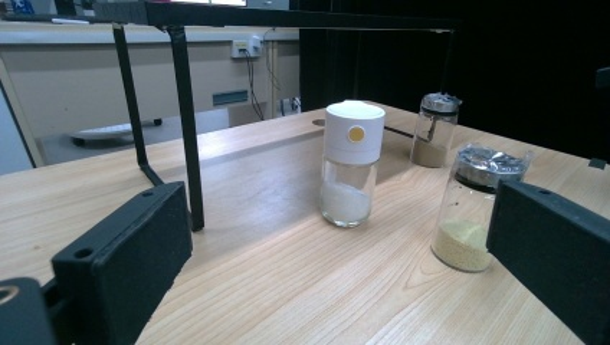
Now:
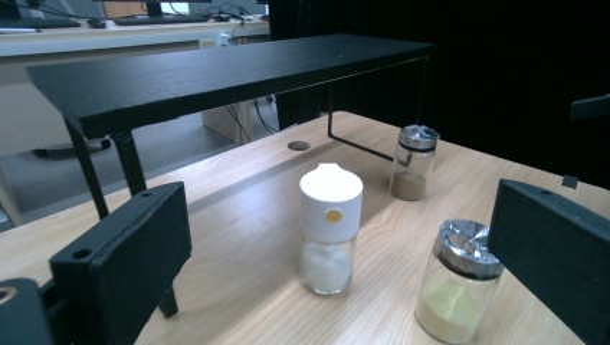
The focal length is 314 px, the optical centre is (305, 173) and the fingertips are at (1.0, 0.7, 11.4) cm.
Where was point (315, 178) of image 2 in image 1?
[341, 105]
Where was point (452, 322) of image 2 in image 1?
[468, 245]
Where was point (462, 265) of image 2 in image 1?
[480, 178]
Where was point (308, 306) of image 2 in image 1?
[326, 234]
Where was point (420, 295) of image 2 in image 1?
[437, 226]
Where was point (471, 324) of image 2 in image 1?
[486, 250]
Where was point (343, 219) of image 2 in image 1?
[365, 139]
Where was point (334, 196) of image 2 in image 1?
[355, 114]
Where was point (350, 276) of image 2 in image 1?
[368, 213]
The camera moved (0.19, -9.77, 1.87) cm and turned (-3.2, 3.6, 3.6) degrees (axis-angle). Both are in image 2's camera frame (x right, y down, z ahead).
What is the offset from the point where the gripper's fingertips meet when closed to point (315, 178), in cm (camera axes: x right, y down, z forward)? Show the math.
Same point in image 1: (341, 105)
Lens distortion: small
With the camera's turn undone = (341, 105) rotated by (3.2, -3.6, -3.6) degrees = (317, 85)
Parallax in y = 85 - 178 = -93 px
Pixels from centre = 85 - 173 = -88 px
Depth = (focal length * move down - pixels from centre * move ahead) / parallax = (314 * (-9.77) - (-88) * 1.87) / (-93) = (-3067.78 - (-164.56)) / (-93) = -2903.22 / (-93) = 31.2 cm
Right of the camera = (x - centre x) * depth / focal length = (315 - 305) * 31.2 / 314 = 1.0 cm
Down from the camera = (y - centre y) * depth / focal length = (178 - 173) * 31.2 / 314 = 0.5 cm
Offset = (right, down, depth) - fingertips = (1.0, 0.5, 31.2) - (1.0, 0.7, 11.4) = (0.0, -0.2, 19.8) cm
If I closed now, would that point be between the fingertips? no
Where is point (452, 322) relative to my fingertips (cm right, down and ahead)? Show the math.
Same point in image 1: (468, 245)
Lens distortion: small
With the camera's turn undone = (468, 245) rotated by (3.2, -3.6, -3.6) degrees = (446, 216)
Parallax in y = 216 - 322 = -106 px
Pixels from centre = 216 - 173 = 43 px
Depth = (focal length * move down - pixels from centre * move ahead) / parallax = (314 * (-9.77) - 43 * 1.87) / (-106) = (-3067.78 - 80.41) / (-106) = -3148.19 / (-106) = 29.7 cm
Right of the camera: about 14.1 cm
Down from the camera: about 14.3 cm
Offset = (right, down, depth) - fingertips = (14.1, 14.3, 29.7) - (1.0, 0.7, 11.4) = (13.1, 13.6, 18.3) cm
If I closed now, would that point be between the fingertips? no
